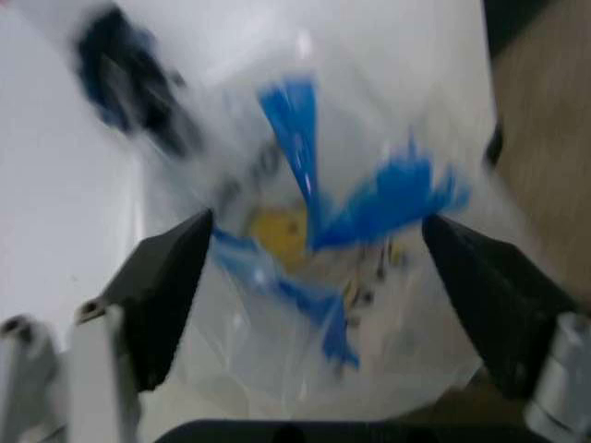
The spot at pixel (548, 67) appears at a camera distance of 77.0cm.
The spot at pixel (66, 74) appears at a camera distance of 22.4cm.
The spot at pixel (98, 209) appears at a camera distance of 25.6cm.
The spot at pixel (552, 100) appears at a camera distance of 72.3cm.
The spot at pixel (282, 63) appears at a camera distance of 32.9cm.
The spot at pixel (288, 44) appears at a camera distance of 32.9cm.
